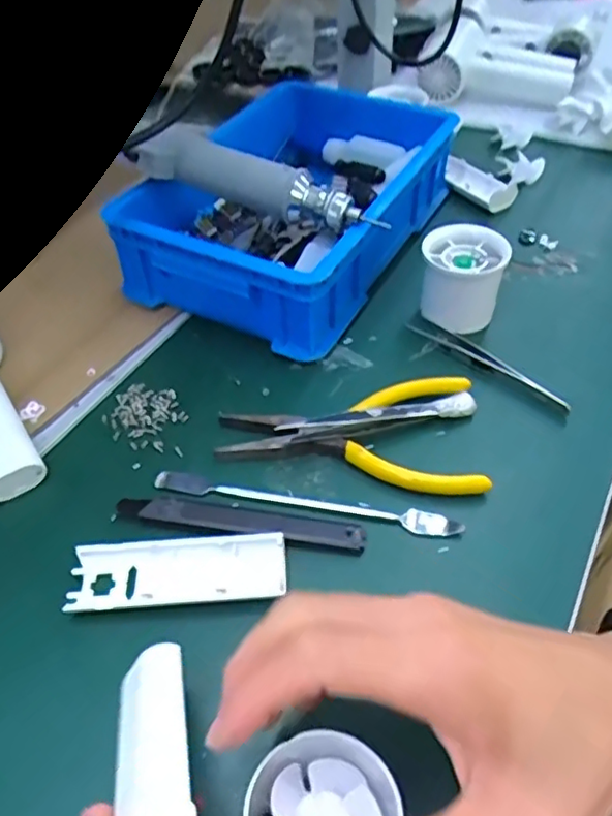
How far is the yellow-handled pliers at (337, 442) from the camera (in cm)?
37.8
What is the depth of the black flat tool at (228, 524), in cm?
33.9
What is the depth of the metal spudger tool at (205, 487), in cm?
34.9
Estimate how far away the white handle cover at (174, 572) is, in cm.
31.7
